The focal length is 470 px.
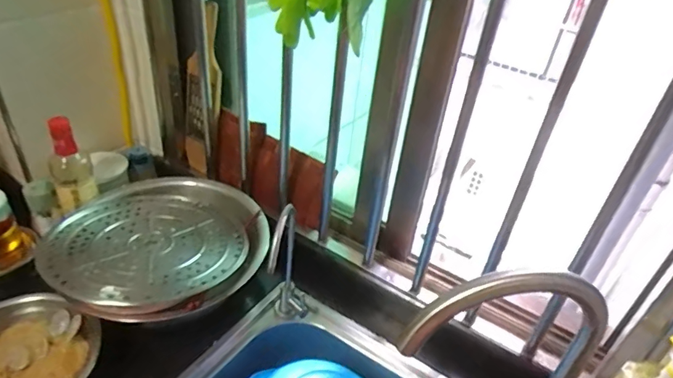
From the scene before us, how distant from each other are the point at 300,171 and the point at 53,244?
43.6 centimetres

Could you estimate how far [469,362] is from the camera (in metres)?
0.801

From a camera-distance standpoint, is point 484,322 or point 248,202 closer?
point 484,322

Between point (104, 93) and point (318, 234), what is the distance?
2.168 ft

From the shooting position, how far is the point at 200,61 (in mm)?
899

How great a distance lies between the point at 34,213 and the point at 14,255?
0.094 m

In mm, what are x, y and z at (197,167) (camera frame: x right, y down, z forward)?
(-308, -48, 1034)

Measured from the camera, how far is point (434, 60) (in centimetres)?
70.3

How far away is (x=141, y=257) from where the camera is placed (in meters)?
0.743

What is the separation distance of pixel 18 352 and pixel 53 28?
550 mm

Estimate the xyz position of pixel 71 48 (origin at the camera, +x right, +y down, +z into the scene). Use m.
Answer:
(-0.527, -0.280, 0.927)

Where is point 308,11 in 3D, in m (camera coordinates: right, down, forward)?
(-0.038, -0.243, 0.638)

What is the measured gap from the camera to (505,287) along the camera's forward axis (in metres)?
0.428

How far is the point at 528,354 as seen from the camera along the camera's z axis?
71.9 centimetres

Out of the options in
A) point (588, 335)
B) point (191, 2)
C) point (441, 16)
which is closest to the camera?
point (588, 335)

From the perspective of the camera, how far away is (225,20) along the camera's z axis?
33.84 inches

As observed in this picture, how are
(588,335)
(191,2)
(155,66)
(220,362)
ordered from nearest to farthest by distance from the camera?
1. (588,335)
2. (220,362)
3. (191,2)
4. (155,66)

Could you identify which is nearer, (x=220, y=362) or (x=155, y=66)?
(x=220, y=362)

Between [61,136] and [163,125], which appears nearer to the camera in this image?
[61,136]

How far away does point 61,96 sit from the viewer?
1.051 meters

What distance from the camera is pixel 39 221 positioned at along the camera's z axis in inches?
34.13

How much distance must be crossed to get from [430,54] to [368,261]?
1.213 feet

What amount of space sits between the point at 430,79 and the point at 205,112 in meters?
0.469
